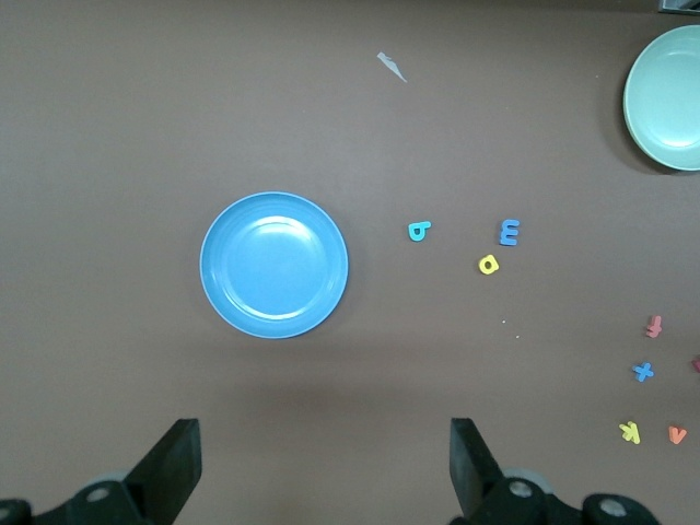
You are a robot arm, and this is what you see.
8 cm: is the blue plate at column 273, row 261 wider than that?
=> Yes
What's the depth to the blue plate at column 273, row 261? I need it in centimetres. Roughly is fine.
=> Around 59 cm.
